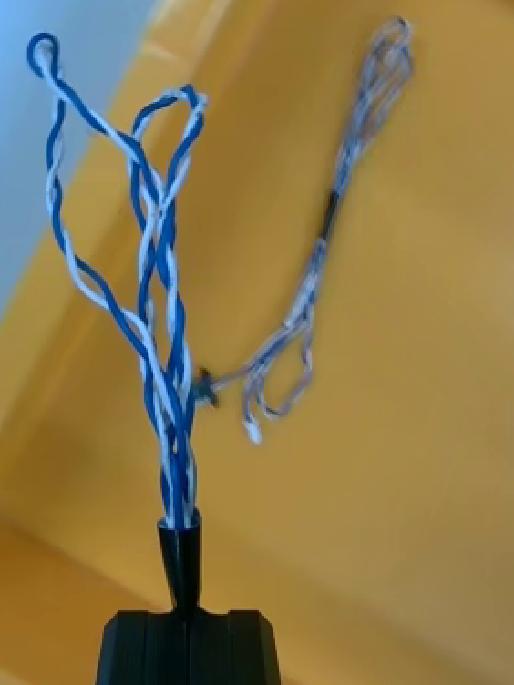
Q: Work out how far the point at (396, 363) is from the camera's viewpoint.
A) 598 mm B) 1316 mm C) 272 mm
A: C)
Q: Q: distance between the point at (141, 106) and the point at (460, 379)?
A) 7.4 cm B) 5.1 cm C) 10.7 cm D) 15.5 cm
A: D)
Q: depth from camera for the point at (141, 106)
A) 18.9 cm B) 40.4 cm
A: A)
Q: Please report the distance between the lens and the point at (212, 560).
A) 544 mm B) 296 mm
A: B)
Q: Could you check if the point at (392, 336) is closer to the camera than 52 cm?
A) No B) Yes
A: B)
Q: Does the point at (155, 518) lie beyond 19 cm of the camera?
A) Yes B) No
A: A)
